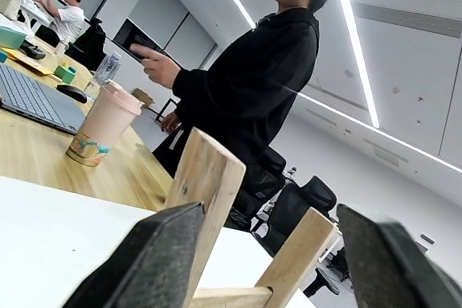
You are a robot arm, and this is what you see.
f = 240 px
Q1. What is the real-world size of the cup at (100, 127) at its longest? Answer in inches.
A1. 7.5 inches.

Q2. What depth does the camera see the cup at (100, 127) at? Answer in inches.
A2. 21.3 inches.

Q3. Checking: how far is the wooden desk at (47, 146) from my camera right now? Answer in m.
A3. 0.516 metres.

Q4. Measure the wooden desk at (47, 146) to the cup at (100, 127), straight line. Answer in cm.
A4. 10.9 centimetres.

